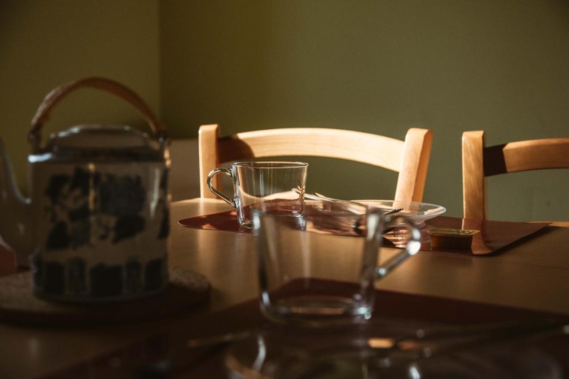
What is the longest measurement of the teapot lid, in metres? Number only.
0.078
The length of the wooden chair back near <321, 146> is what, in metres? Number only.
0.367
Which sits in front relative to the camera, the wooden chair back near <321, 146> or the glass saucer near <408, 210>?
glass saucer
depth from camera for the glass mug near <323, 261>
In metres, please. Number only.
0.728
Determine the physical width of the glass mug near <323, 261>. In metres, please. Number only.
0.100
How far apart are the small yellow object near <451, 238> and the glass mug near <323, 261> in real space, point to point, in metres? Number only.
0.287
